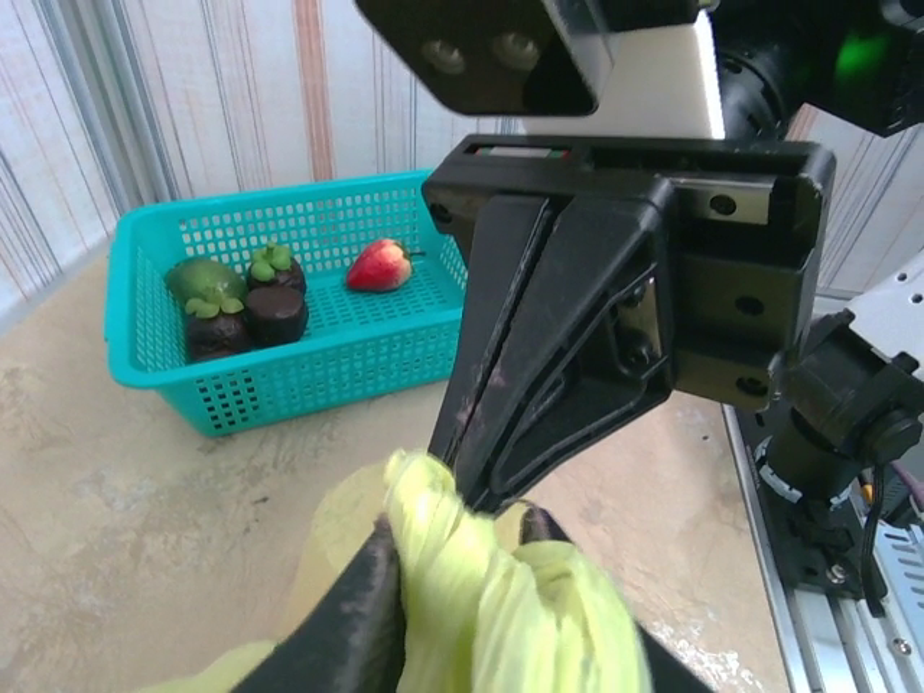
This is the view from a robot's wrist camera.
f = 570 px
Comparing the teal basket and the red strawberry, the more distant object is the red strawberry.
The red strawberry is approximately 60 mm in width.
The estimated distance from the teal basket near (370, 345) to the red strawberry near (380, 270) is 186 mm.
